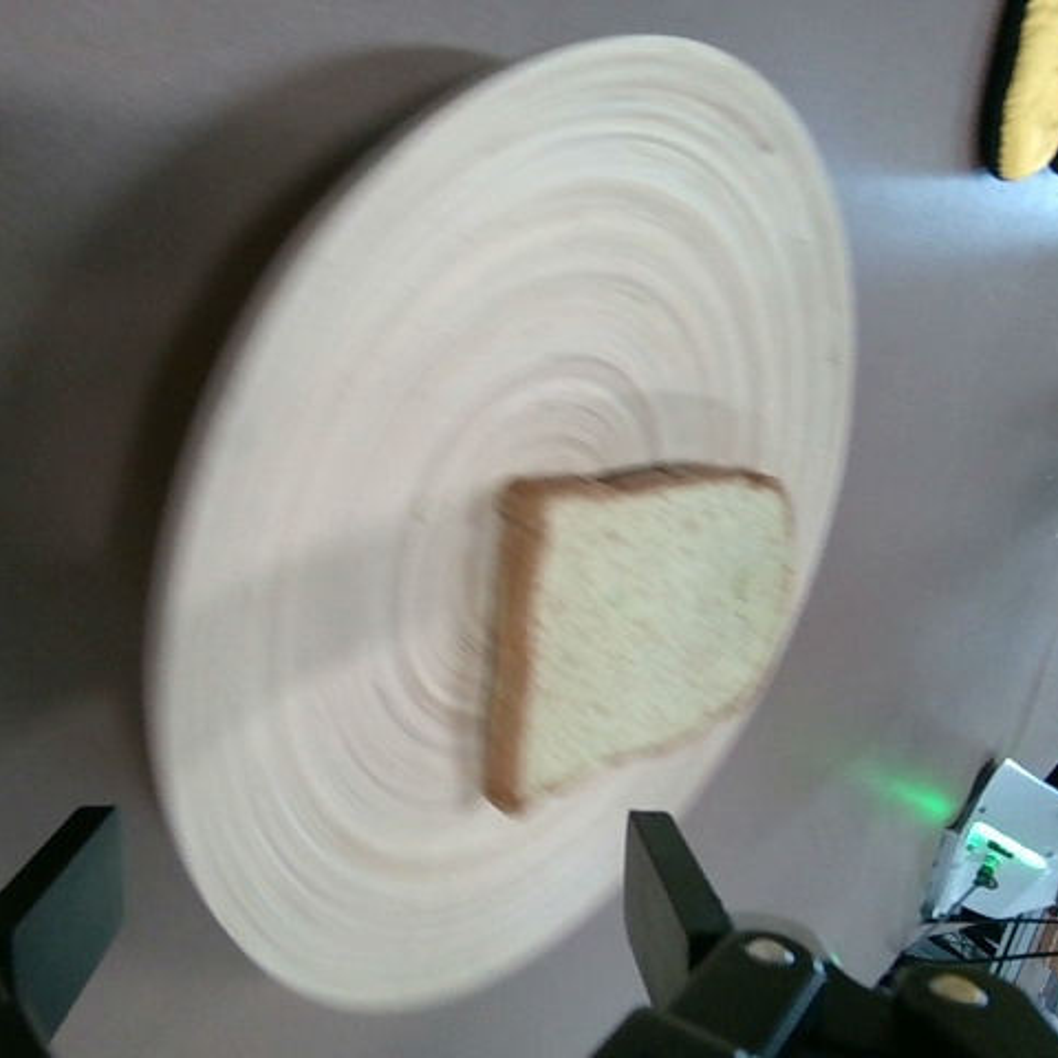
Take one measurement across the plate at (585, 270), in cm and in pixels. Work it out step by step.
True size ≈ 31.5 cm
Edges: (275, 974), (719, 51)
Size in the image = sqrt((719 - 275)^2 + (974 - 51)^2) = 1024 px
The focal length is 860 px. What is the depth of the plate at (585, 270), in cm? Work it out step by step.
Depth = focal length * true size / size in the image = 860 * 31.5 / 1024 = 26.5 cm
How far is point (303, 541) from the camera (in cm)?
22.6
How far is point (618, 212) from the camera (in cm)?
26.4
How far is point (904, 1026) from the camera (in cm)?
9.7
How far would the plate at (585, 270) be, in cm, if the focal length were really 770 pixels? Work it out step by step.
Depth = focal length * true size / size in the image = 770 * 31.5 / 1024 = 23.7 cm
